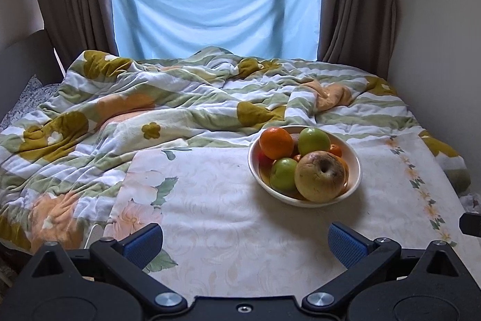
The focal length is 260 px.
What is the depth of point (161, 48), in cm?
144.3
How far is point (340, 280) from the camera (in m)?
0.071
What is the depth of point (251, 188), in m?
0.417
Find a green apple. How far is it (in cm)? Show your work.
Position in the image: (312, 139)
Edges: (297, 143), (328, 137)
Size in the image = √((328 − 297)² + (143 − 137)²) = 32 px
True size ≈ 5.0 cm
Distance = focal length × true size ÷ size in the image = 260 × 5.0 ÷ 32 = 40.6 cm
